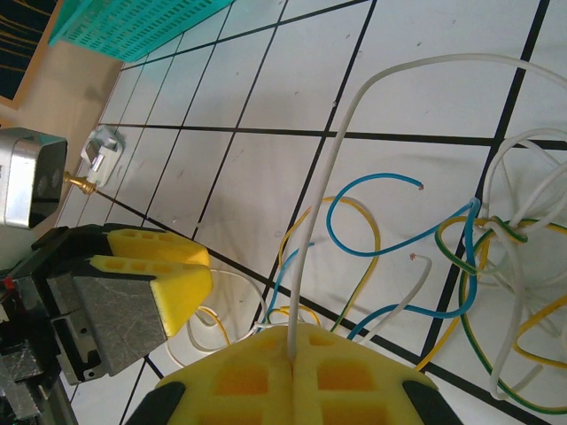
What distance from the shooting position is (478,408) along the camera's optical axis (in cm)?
12.8

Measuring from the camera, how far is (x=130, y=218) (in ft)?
1.253

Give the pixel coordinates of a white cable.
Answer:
(328, 177)

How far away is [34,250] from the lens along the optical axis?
192mm

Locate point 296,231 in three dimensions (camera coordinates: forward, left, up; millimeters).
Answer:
(215, -8, -9)

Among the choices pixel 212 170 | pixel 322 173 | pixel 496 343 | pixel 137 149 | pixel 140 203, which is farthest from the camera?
pixel 137 149

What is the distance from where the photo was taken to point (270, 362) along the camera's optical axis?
7.1 cm

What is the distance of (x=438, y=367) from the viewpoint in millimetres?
141

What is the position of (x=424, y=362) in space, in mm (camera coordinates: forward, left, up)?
(143, -58, -60)

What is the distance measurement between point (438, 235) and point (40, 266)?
18.7cm

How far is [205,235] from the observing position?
27.7 centimetres

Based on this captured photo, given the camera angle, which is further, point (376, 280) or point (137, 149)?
point (137, 149)

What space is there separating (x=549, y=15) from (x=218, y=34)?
309mm

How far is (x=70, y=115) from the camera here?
620 mm

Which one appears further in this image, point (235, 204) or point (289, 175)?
point (235, 204)

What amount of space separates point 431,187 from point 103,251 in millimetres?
187

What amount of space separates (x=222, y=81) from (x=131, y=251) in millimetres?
198

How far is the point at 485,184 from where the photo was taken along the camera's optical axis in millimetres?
150
